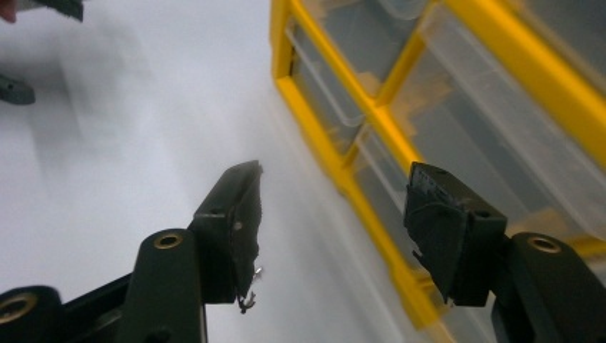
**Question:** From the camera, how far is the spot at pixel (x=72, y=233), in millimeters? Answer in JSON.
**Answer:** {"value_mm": 267}

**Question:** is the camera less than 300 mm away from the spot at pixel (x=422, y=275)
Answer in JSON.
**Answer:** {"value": true}

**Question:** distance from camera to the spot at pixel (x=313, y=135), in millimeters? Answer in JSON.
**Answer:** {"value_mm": 311}

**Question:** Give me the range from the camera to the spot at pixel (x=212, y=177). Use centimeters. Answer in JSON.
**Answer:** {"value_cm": 30.4}

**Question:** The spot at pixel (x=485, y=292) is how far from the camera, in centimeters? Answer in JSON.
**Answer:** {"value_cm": 7.7}

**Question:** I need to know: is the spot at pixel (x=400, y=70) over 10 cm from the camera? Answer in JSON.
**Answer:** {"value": true}

